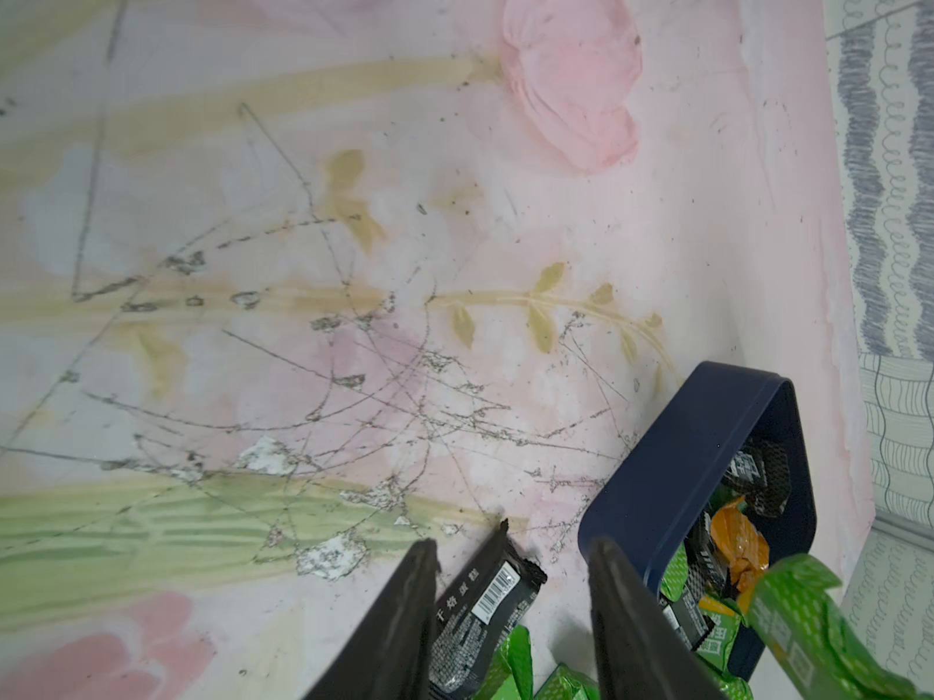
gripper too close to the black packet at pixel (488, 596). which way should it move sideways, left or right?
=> Right
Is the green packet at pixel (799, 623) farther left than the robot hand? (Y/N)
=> N
